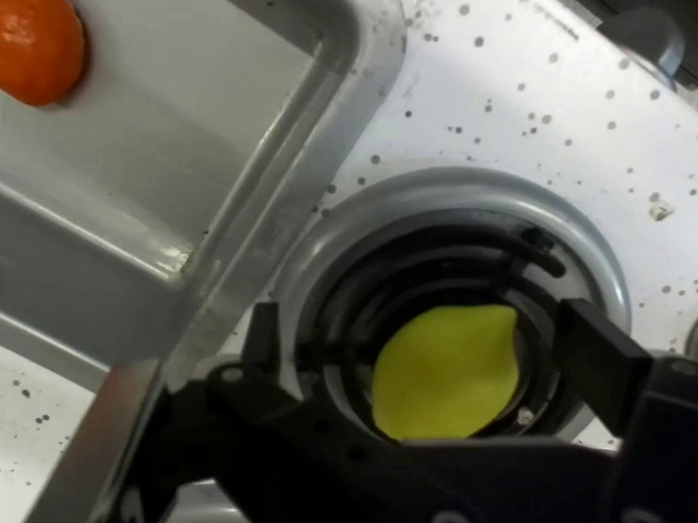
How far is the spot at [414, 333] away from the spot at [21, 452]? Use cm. 18.9 centimeters or so.
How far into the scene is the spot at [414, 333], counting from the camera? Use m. Depth: 0.178 meters.
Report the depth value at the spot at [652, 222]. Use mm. 204 millimeters, roughly.
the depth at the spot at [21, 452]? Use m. Depth: 0.235 meters.
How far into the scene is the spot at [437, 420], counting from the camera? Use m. Maybe 0.177 meters.
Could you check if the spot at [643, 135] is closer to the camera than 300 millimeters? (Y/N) Y
